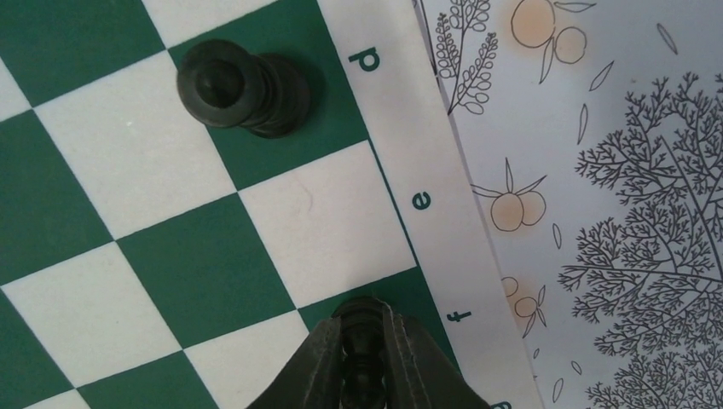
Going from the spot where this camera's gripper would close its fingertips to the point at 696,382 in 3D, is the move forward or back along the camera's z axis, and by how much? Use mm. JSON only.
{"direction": "forward", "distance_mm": 19}

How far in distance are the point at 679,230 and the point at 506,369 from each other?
6.2 centimetres

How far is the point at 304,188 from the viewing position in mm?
95

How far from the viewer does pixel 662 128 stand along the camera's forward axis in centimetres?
9.3

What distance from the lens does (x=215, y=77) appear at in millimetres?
51

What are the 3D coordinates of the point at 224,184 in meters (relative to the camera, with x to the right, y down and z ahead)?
(-0.036, -0.006, 0.095)

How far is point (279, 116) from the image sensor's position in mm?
71

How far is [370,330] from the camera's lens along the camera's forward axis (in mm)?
81

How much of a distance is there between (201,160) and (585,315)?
0.12 metres

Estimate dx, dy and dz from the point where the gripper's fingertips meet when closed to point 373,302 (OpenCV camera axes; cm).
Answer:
(0.1, -0.9, 0.2)

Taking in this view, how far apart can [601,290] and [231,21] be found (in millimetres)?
122

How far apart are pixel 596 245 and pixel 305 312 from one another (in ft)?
0.28

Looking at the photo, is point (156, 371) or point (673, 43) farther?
point (156, 371)

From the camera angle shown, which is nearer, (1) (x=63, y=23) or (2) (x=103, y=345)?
(1) (x=63, y=23)

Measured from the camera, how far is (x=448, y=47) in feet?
0.29

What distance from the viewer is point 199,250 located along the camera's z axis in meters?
0.10

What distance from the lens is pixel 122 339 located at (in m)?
0.11

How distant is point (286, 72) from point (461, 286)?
2.85 inches

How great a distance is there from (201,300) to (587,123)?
114mm

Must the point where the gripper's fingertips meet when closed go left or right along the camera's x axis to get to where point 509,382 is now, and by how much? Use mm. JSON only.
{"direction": "right", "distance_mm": 43}

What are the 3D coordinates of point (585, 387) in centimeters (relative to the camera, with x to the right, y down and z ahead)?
(7.0, 5.7, 11.4)

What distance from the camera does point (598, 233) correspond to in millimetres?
101

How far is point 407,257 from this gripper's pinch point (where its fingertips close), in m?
0.02

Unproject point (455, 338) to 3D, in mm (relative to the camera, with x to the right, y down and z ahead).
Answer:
(27, 39, 108)
